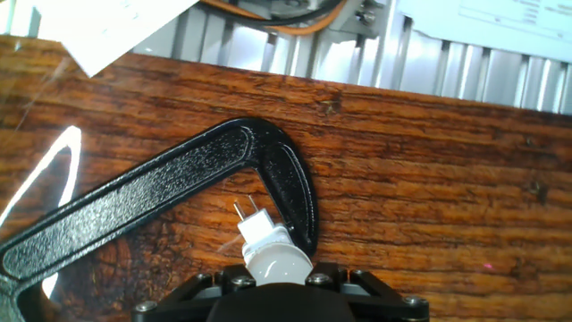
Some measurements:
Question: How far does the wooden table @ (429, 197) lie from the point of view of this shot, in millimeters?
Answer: 376mm

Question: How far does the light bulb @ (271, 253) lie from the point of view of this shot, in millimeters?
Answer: 270mm

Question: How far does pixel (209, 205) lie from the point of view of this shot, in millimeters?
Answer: 359mm

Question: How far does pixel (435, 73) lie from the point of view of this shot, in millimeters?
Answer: 377mm

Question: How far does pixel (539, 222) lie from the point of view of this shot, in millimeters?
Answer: 387mm

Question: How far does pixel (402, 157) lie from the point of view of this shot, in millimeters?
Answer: 373mm

